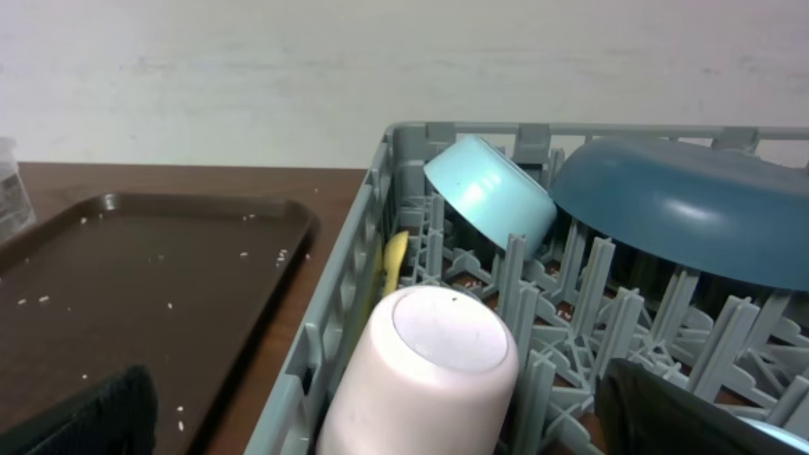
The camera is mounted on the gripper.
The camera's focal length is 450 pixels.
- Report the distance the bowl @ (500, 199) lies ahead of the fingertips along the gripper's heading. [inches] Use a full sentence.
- For the fingertips to be even with the bowl @ (500, 199), the arm must advance 9.5 in.
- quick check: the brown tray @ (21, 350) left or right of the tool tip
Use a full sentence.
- Aligning the TCP with the brown tray @ (21, 350) requires a shift to the left.
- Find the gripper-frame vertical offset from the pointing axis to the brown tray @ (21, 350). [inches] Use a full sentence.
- The gripper's vertical error to the brown tray @ (21, 350), expressed in its own frame, is 6.0 in down.
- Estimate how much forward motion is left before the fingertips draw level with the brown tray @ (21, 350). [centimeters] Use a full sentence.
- The remaining forward travel before the fingers are even with the brown tray @ (21, 350) is 20.2 cm.
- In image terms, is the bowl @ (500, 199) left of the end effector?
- Nope.
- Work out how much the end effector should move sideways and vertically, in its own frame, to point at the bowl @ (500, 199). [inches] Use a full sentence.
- Aligning the claw with the bowl @ (500, 199) in gripper coordinates takes 3.8 in right and 1.6 in down.
